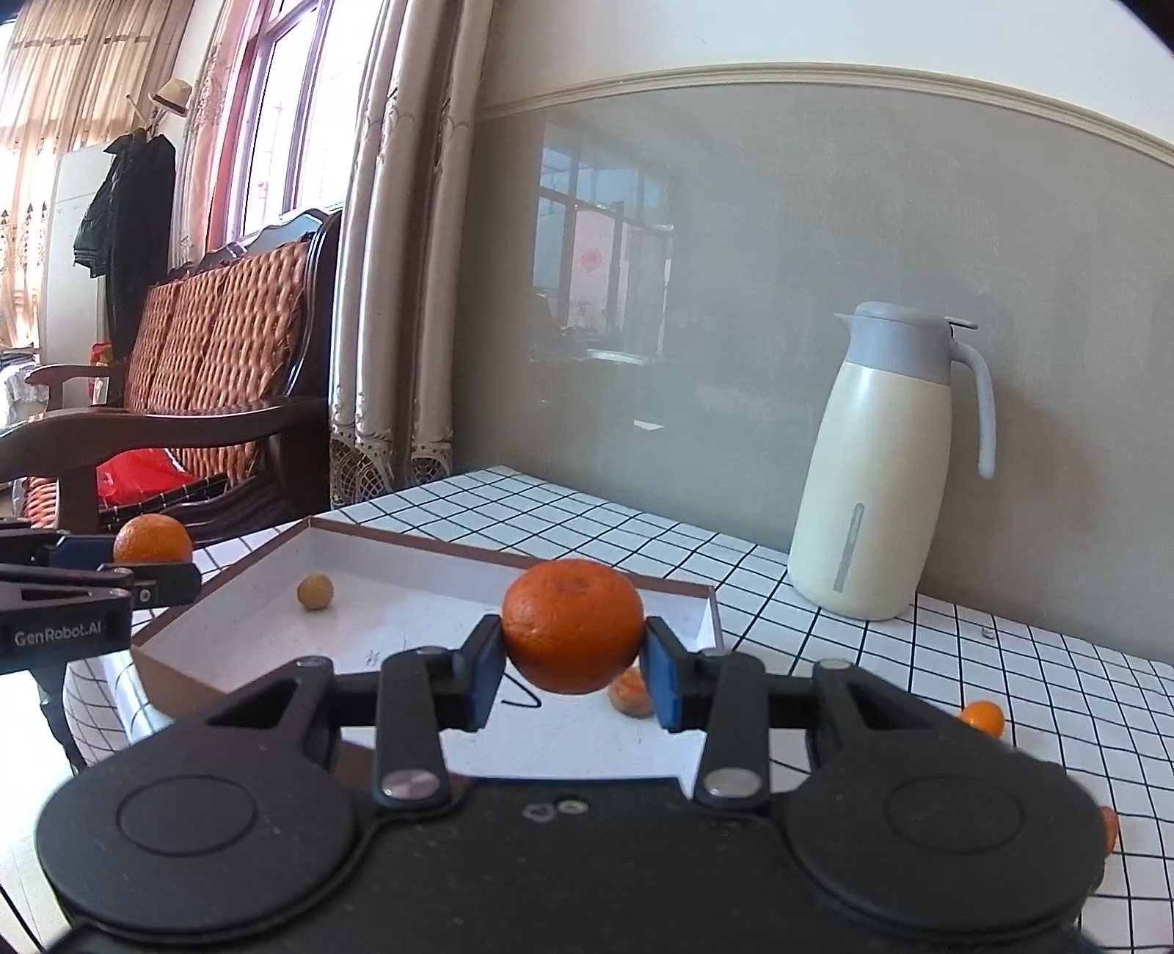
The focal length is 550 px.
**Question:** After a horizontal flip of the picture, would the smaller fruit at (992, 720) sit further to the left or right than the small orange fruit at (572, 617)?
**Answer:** left

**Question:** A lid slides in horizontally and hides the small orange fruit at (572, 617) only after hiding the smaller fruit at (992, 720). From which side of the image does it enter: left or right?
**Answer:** right

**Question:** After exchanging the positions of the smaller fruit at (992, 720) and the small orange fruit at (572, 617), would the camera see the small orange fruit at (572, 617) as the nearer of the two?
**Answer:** no

